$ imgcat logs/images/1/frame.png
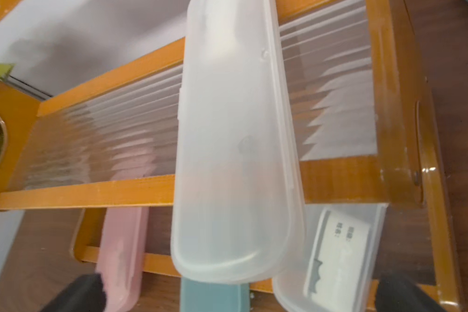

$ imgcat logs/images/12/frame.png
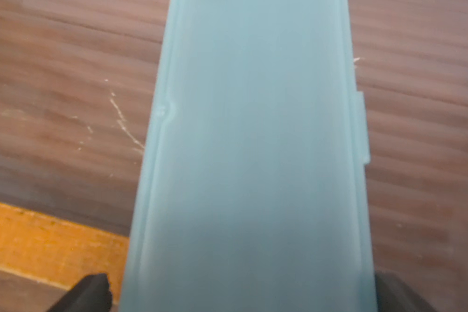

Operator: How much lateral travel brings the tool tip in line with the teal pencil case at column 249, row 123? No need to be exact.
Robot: right 9 mm
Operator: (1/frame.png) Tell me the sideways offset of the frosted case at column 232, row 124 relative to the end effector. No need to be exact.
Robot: right 4 mm
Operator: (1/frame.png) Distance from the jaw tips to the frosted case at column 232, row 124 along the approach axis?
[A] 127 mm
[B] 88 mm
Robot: B
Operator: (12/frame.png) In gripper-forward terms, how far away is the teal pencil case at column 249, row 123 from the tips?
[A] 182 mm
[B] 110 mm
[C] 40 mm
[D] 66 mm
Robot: C
